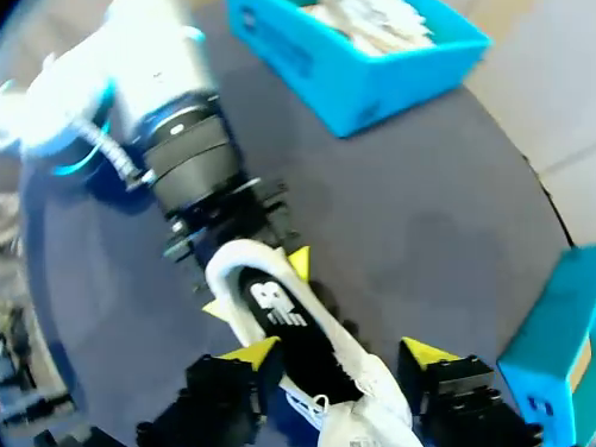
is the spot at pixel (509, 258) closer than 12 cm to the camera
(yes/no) No
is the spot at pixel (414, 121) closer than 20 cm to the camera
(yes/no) No
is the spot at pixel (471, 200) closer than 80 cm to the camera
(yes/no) Yes
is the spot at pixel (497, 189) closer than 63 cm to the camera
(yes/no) Yes
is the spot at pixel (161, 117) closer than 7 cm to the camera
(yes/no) No
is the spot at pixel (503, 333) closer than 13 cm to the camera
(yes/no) No
